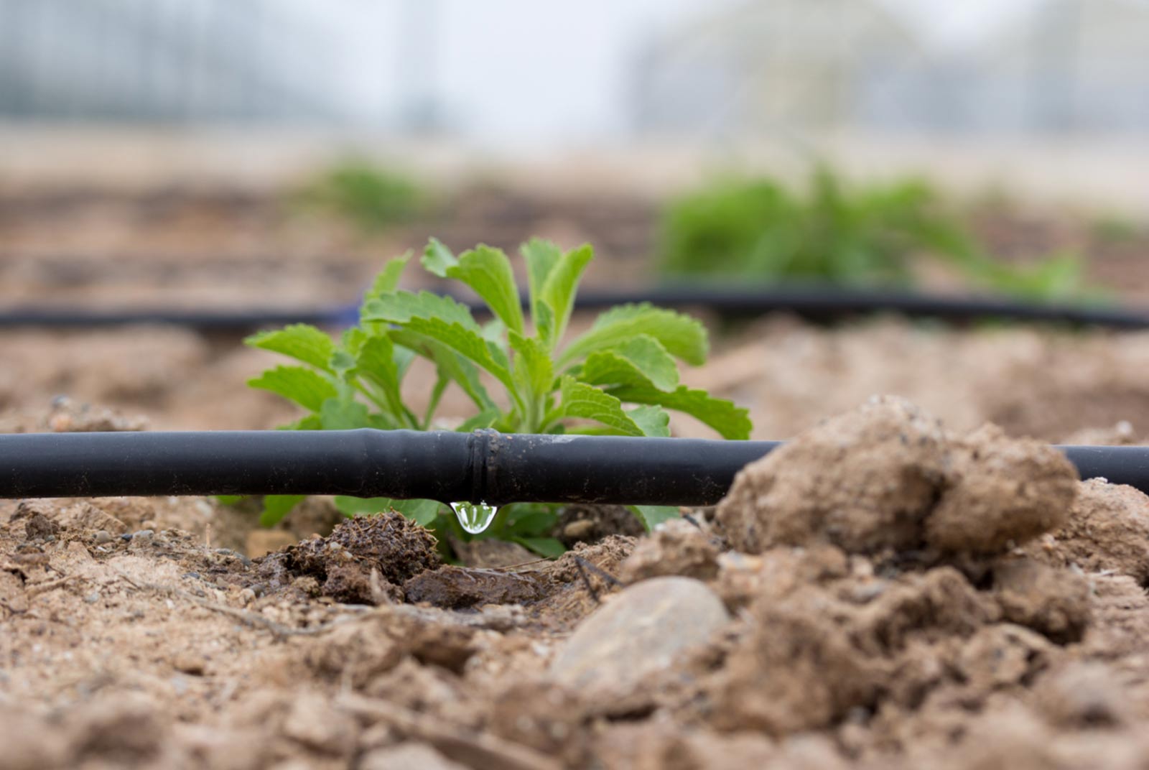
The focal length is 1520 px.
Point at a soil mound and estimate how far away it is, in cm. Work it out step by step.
Location: (900, 488)
Endpoints: (721, 505), (1076, 480)
Size in pixels = √((1076 - 721)² + (505 - 480)²) = 356 px
True size ≈ 7.5 cm
Distance = focal length × true size / size in pixels = 1520 × 7.5 / 356 = 32.0 cm
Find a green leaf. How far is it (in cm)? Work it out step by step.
Location: (638, 325)
Endpoints: (563, 350), (706, 331)
Size in pixels = √((706 - 563)² + (350 - 331)²) = 144 px
True size ≈ 4.0 cm
Distance = focal length × true size / size in pixels = 1520 × 4.0 / 144 = 42.2 cm
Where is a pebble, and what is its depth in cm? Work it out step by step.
Location: (638, 633)
Endpoints: (555, 677), (714, 595)
Size in pixels = √((714 - 555)² + (677 - 595)²) = 179 px
True size ≈ 3.7 cm
Distance = focal length × true size / size in pixels = 1520 × 3.7 / 179 = 31.4 cm
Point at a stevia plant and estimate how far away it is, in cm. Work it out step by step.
Location: (509, 360)
Endpoints: (250, 381), (740, 408)
Size in pixels = √((740 - 250)² + (408 - 381)²) = 491 px
True size ≈ 13.1 cm
Distance = focal length × true size / size in pixels = 1520 × 13.1 / 491 = 40.6 cm
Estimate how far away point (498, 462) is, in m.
0.364
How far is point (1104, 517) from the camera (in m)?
0.363
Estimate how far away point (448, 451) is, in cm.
36.3
